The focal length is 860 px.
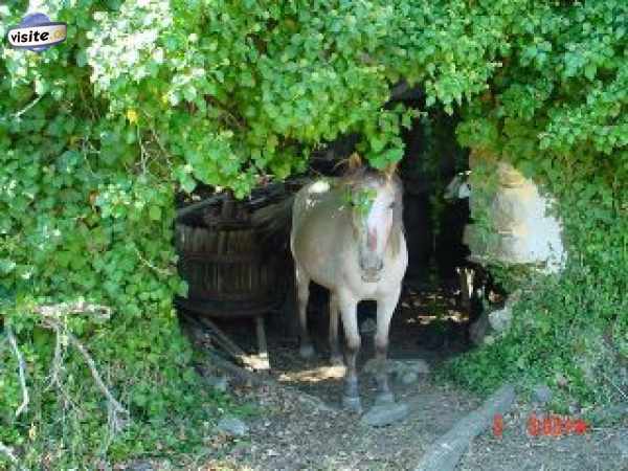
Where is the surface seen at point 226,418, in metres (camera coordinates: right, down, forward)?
(-0.64, 1.34, 6.32)

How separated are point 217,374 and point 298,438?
1239 mm

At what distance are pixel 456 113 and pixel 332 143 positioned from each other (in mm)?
1520

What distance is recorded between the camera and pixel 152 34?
4.57 metres

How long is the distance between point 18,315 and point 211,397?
71.2 inches

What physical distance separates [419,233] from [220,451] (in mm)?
5274

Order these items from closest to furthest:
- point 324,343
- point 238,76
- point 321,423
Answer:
point 238,76 → point 321,423 → point 324,343

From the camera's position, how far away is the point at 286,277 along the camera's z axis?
946cm

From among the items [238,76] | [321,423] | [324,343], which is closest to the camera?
[238,76]

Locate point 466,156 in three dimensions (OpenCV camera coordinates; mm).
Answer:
(1490, -773, 8422)

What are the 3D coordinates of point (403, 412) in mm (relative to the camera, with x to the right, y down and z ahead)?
(697, 1382, 6707)

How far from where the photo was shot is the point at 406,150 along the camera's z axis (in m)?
10.0

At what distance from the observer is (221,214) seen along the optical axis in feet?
30.3

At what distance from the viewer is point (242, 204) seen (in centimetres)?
938

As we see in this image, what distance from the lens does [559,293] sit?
708 centimetres

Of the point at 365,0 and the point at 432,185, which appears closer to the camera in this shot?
the point at 365,0

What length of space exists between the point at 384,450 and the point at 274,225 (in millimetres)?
3649

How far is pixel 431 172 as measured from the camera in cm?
934

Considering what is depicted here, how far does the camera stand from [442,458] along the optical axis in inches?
228

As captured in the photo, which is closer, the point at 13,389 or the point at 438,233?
the point at 13,389

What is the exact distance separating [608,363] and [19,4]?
5.04 meters

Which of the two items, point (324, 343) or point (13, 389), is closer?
point (13, 389)

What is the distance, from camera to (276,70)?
519 centimetres
